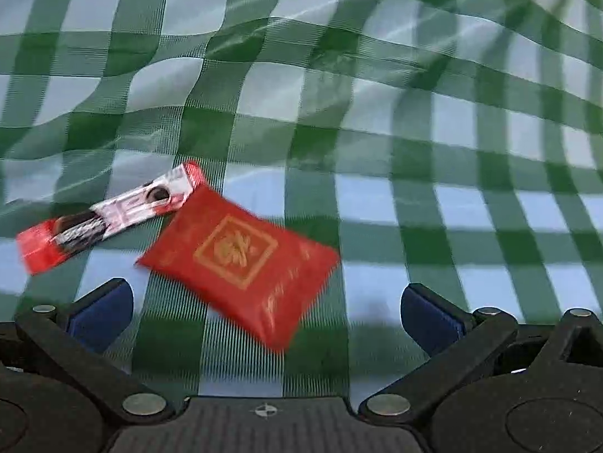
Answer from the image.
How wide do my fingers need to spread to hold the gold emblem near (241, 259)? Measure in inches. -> 1.1 inches.
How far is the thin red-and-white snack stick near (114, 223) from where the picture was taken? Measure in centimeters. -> 18.8 centimeters.
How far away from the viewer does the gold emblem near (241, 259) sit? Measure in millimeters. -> 178 millimeters.
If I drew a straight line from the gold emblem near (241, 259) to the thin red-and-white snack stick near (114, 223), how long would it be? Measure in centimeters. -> 6.4 centimeters.
